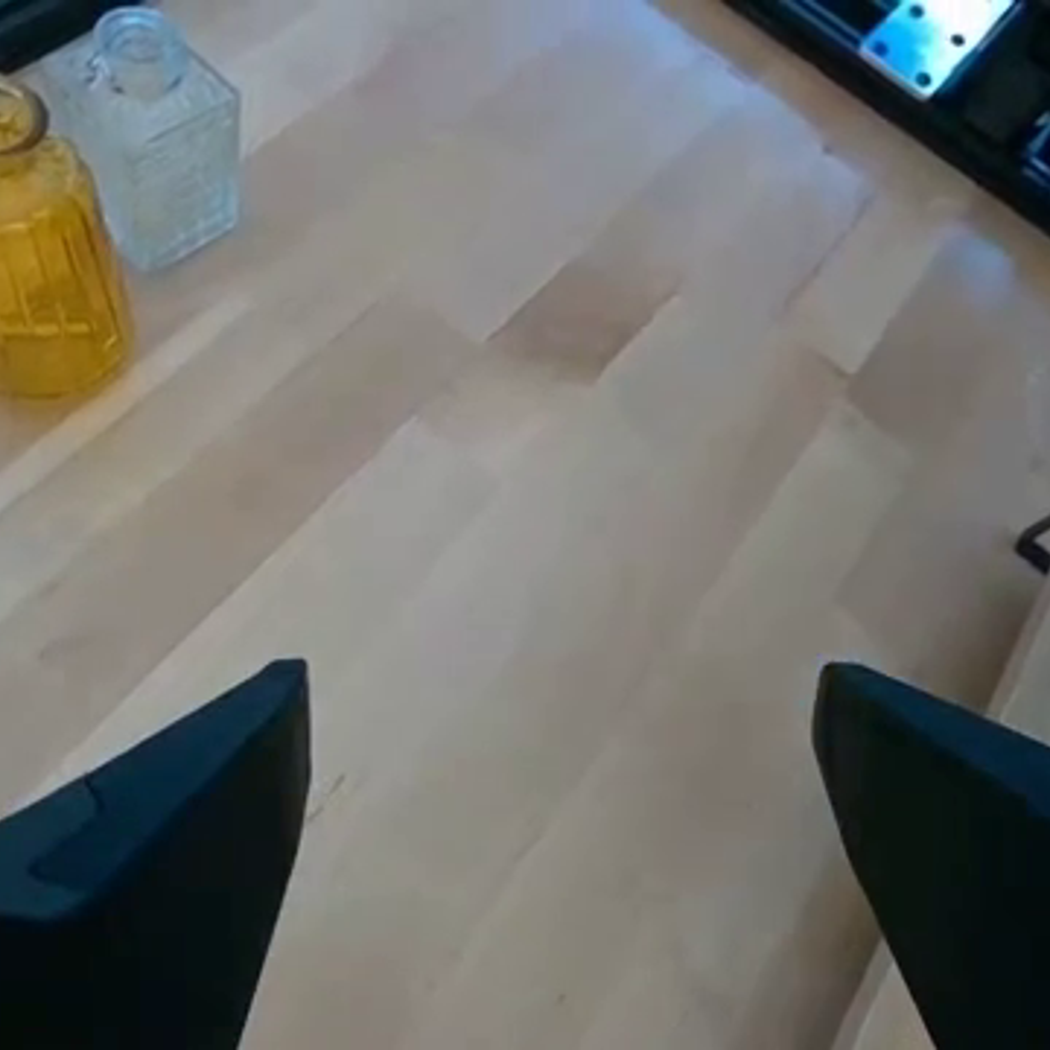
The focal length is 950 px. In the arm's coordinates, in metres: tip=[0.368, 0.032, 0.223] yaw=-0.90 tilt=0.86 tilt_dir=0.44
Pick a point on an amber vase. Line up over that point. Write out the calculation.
Amber vase: pixel (4, 193)
Where the gripper would land: (328, 909)
Offset right in the picture ≈ -0.124 m
Offset up in the picture ≈ 0.191 m
Picture right, in the arm's axes = (cos(yaw), sin(yaw)) = (cos(-0.90), sin(-0.90)) = (0.622, -0.783)
Picture up, in the arm's axes = (-sin(yaw), cos(yaw)) = (0.783, 0.622)
Move = offset right · picture right + offset up · picture up = -0.124 · (0.622, -0.783) + 0.191 · (0.783, 0.622) = (0.072, 0.216) m
Goal = tip + move = (0.368, 0.032) + (0.072, 0.216) = (0.440, 0.248) m
Distance to move = √(0.072² + 0.216²) = 0.228 m
Lined up before the move (within 0.02 m)? 0.228 ≥ 0.02, so no
